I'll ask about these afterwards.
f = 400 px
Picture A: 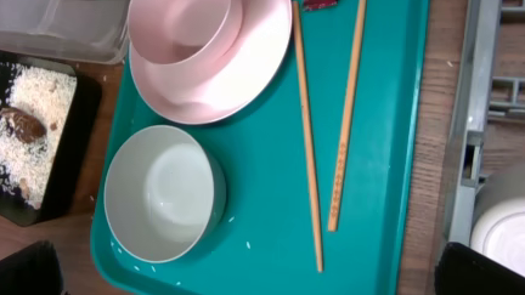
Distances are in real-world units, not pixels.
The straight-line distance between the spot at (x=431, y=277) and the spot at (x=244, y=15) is twenty-eight centimetres.
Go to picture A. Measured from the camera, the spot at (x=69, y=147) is forty-three centimetres away.
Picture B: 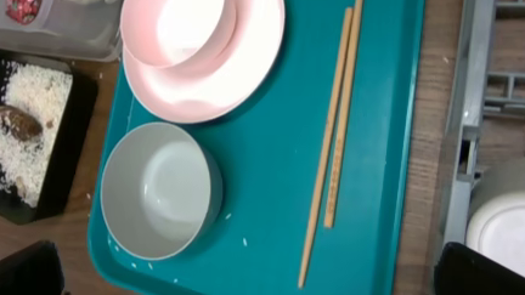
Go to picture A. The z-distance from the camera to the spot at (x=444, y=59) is thirty-one centimetres.
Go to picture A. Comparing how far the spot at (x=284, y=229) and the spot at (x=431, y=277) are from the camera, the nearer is the spot at (x=431, y=277).
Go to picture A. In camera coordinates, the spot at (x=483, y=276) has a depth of eight centimetres.
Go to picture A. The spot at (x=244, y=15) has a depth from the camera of thirty-eight centimetres.
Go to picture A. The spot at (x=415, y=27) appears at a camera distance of thirty-two centimetres.
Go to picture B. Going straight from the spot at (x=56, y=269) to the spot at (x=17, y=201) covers forty-seven centimetres.
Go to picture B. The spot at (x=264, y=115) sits thirty-seven centimetres from the camera.
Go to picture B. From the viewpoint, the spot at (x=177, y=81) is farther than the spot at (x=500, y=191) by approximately twenty centimetres.
